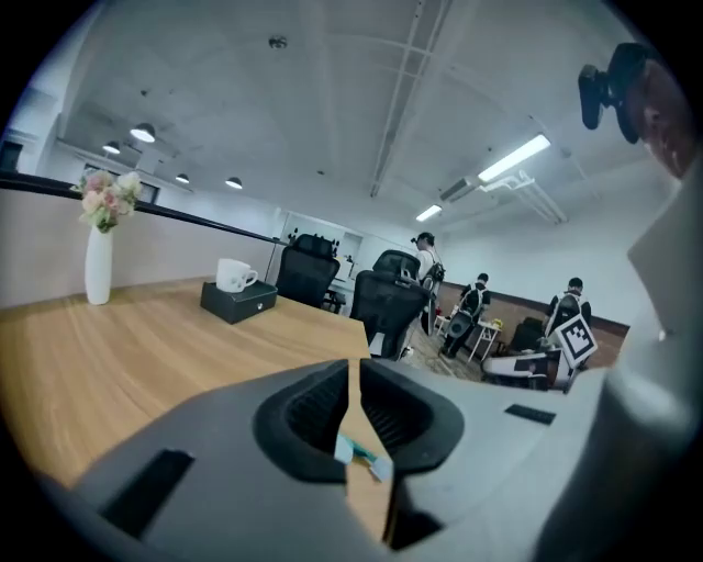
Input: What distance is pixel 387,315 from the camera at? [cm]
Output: 105.0 centimetres
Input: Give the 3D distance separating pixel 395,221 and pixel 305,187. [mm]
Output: 2997 millimetres
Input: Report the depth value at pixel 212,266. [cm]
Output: 66.7 centimetres
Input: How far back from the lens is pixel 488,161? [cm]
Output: 191.9 centimetres
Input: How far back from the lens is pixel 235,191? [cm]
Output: 441.4 centimetres
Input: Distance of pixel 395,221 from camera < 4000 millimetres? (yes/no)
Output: no
